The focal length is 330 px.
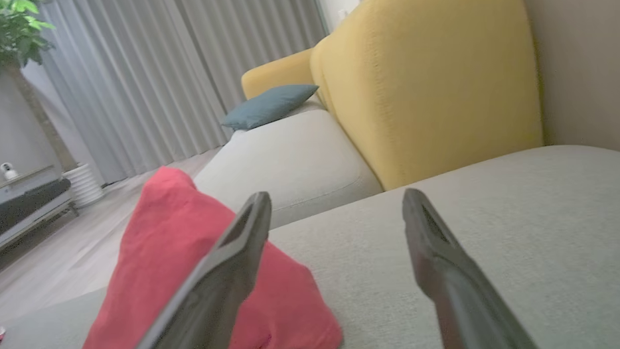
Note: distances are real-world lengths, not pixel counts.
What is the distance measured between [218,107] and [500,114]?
359.3 cm

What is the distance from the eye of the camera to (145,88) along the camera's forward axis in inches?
147.36

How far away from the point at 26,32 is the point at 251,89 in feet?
6.510

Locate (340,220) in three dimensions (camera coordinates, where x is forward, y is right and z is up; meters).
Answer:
(0.447, 0.043, -0.063)

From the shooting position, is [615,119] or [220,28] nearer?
[615,119]

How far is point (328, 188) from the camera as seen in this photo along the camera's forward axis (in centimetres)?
68.6

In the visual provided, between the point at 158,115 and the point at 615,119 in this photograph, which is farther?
the point at 158,115

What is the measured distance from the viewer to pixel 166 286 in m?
0.230

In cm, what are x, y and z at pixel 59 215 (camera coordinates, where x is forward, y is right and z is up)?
(315.3, -233.2, -38.7)

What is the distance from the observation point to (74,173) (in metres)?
3.127

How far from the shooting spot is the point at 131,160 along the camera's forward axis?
396.9cm

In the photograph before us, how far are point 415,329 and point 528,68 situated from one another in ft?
1.725

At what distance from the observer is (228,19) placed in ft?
11.738

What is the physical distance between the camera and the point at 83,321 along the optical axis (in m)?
0.433

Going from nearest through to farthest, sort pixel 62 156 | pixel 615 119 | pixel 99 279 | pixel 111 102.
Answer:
pixel 615 119
pixel 99 279
pixel 62 156
pixel 111 102

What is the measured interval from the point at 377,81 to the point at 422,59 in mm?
82

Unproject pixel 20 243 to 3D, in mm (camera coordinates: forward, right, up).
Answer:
(2746, -2361, -561)

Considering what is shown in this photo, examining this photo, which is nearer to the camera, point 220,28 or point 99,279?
point 99,279

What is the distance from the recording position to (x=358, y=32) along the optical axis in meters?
0.577

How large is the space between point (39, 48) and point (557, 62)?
12.564 ft

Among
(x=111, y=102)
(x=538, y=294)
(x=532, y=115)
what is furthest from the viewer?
(x=111, y=102)

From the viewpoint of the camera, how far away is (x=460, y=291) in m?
0.070

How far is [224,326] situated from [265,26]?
3.919 metres
